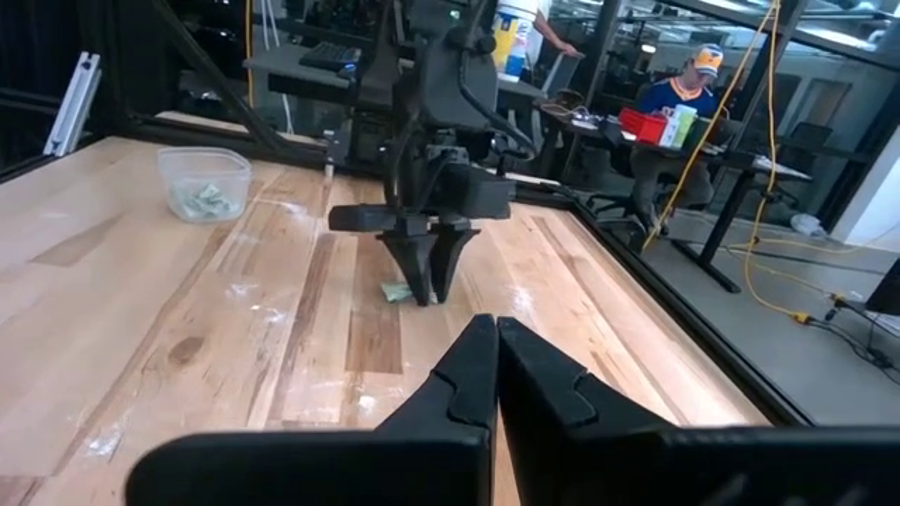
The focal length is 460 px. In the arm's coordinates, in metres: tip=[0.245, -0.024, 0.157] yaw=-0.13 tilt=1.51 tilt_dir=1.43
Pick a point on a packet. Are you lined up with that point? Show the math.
Packet: pixel (397, 293)
Where the gripper would land, going straight down: below the image
Error right in the image ≈ -0.037 m
Error up in the image ≈ 0.293 m
Image right, in the arm's axes = (cos(yaw), sin(yaw)) = (cos(-0.13), sin(-0.13)) = (0.992, -0.130)
Image up, in the arm's axes = (-sin(yaw), cos(yaw)) = (0.130, 0.992)
Move = error right * image right + error up * image up = -0.037 * (0.992, -0.130) + 0.293 * (0.130, 0.992) = (0.001, 0.295) m
Target = tip + move = (0.245, -0.024) + (0.001, 0.295) = (0.246, 0.271) m
Distance to move = sqrt(0.001^2 + 0.295^2) = 0.295 m
Lined up (within 0.02 m)? 0.295 >= 0.02, so no
